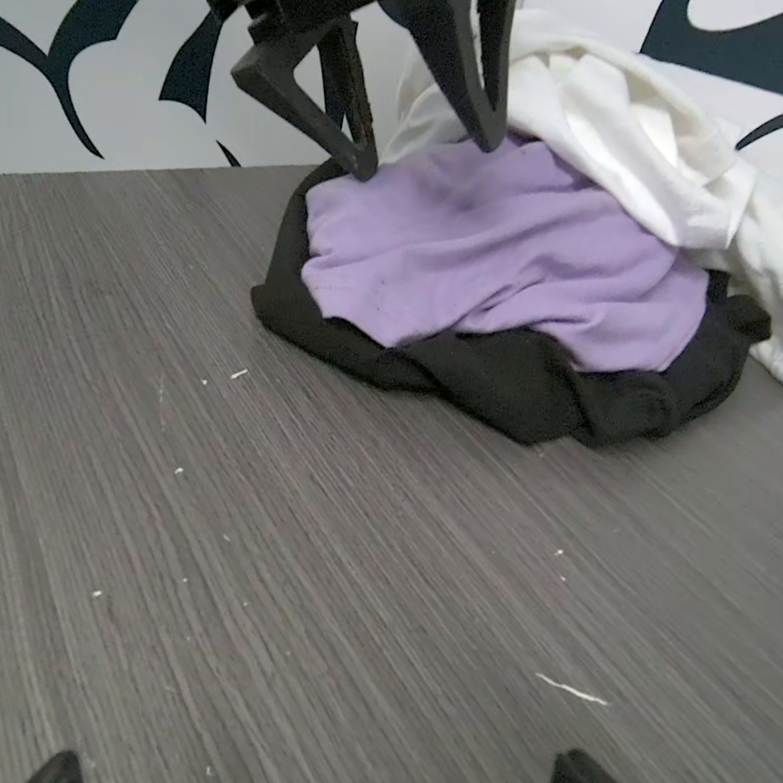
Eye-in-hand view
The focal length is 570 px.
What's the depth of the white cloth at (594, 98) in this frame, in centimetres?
30.7 cm
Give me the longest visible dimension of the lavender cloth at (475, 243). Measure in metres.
0.236 m
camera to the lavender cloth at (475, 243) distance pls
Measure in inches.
11.0 in
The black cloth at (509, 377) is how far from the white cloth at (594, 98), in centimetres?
16.6 cm
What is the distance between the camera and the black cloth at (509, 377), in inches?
10.3 in
